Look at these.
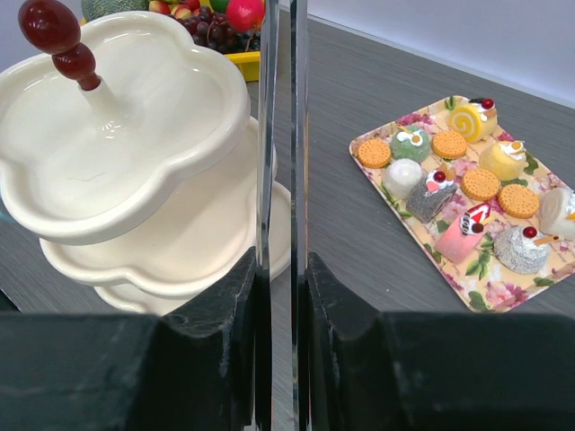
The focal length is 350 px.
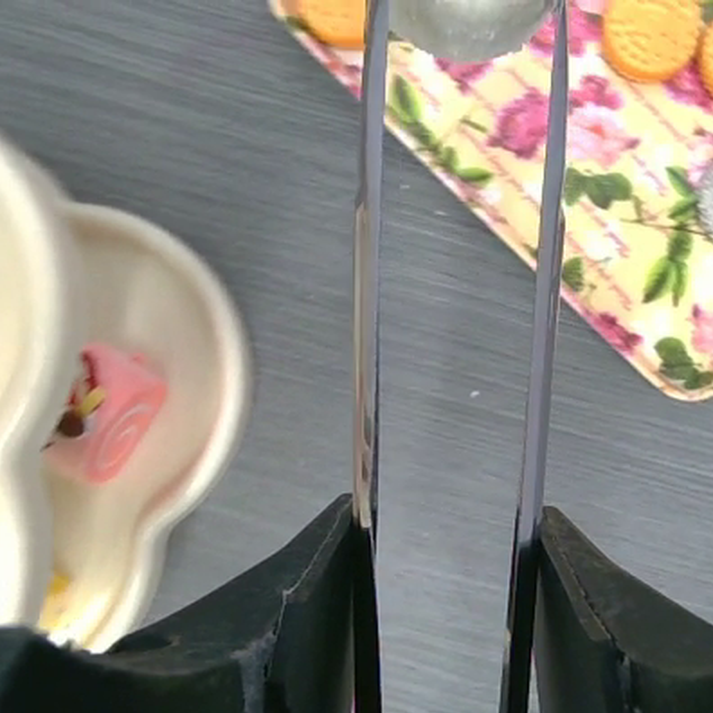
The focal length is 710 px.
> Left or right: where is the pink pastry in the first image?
Right.
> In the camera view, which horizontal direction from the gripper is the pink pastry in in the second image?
Left.
